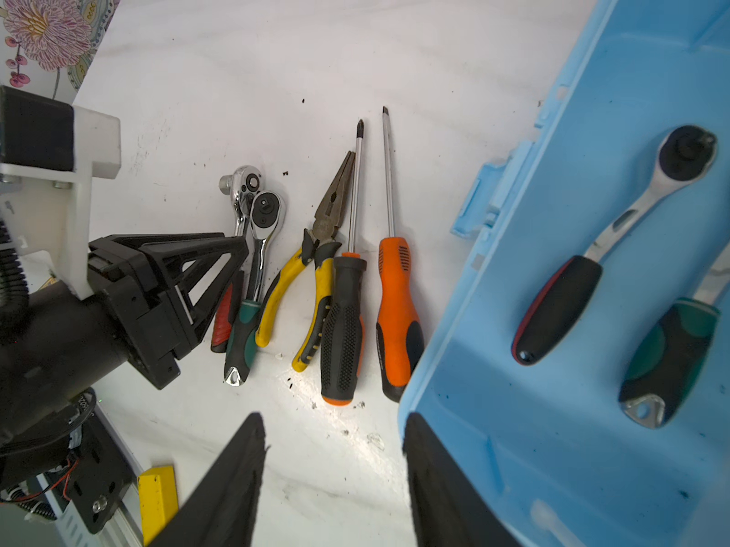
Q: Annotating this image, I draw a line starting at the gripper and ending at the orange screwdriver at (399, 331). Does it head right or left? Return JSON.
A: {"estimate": "right"}
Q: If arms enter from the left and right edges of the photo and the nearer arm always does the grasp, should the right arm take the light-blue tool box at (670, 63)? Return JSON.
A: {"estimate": "yes"}
